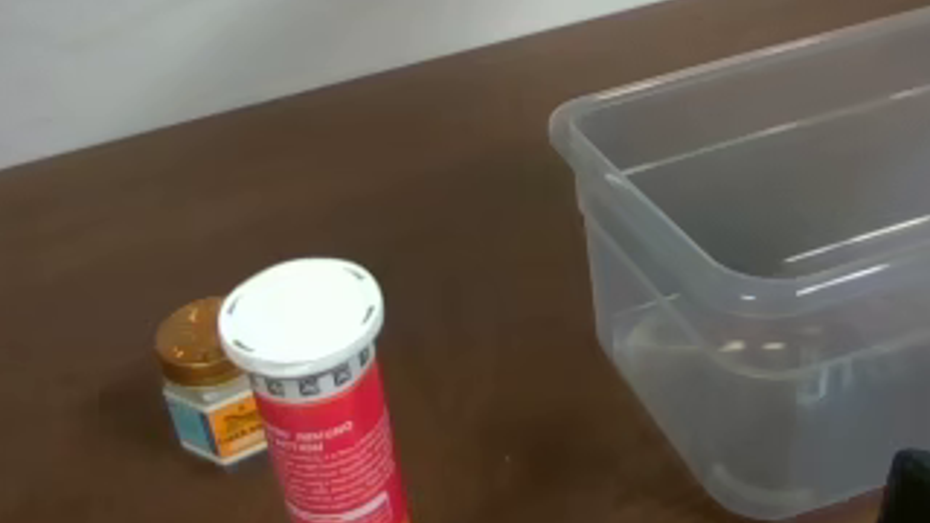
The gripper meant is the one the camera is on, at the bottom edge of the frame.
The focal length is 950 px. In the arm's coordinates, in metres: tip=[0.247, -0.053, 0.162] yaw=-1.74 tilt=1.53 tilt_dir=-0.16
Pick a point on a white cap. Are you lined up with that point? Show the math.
White cap: pixel (303, 312)
Going straight down, the gripper lands: below the image
Offset right in the image ≈ -0.028 m
Offset up in the image ≈ 0.081 m
Image right, in the arm's axes = (cos(yaw), sin(yaw)) = (cos(-1.74), sin(-1.74)) = (-0.168, -0.986)
Image up, in the arm's axes = (-sin(yaw), cos(yaw)) = (0.986, -0.168)
Move = offset right × image right + offset up × image up = -0.028 × (-0.168, -0.986) + 0.081 × (0.986, -0.168) = (0.085, 0.014) m
New position = tip + move = (0.247, -0.053) + (0.085, 0.014) = (0.332, -0.039) m
Distance to move = √(0.085² + 0.014²) = 0.086 m
Lined up (within 0.02 m)? 0.086 ≥ 0.02, so no
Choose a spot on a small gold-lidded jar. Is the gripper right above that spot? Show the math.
Small gold-lidded jar: pixel (207, 387)
Going straight down, the gripper lands: below the image
Offset right in the image ≈ -0.096 m
Offset up in the image ≈ 0.188 m
Image right, in the arm's axes = (cos(yaw), sin(yaw)) = (cos(-1.74), sin(-1.74)) = (-0.168, -0.986)
Image up, in the arm's axes = (-sin(yaw), cos(yaw)) = (0.986, -0.168)
Move = offset right × image right + offset up × image up = -0.096 × (-0.168, -0.986) + 0.188 × (0.986, -0.168) = (0.201, 0.063) m
New position = tip + move = (0.247, -0.053) + (0.201, 0.063) = (0.448, 0.010) m
Distance to move = √(0.201² + 0.063²) = 0.211 m
Lined up (within 0.02 m)? 0.211 ≥ 0.02, so no
